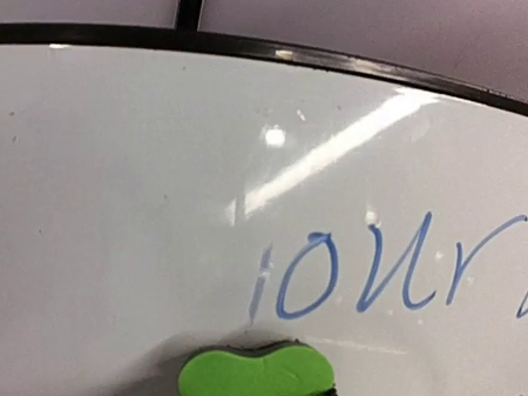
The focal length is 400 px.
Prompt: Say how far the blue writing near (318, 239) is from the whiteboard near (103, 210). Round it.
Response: Somewhere around 6 cm.

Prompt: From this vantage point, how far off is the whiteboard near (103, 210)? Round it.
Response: Depth: 9 cm.

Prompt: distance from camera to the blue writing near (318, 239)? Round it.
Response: It's roughly 11 cm from the lens.

